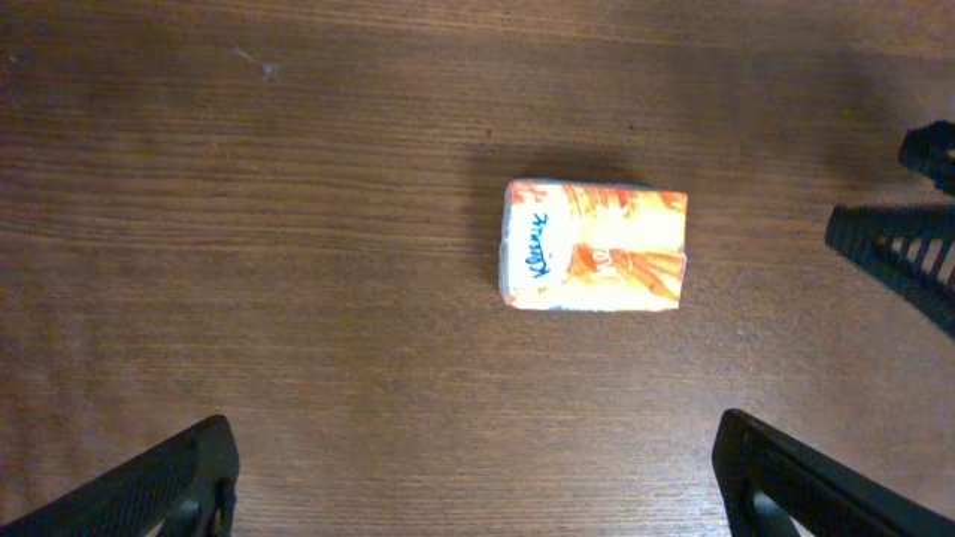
[request] From this photo, how wide is the orange Kleenex tissue pack at 591,236? I need it in cm.
[reply] 5.2 cm.
[request] Please report the distance between the lens and the orange Kleenex tissue pack at 591,236. I need it in cm.
[reply] 20.0 cm.
[request] How long is the orange Kleenex tissue pack at 591,236, measured along its longest visible side? I need it in cm.
[reply] 7.7 cm.
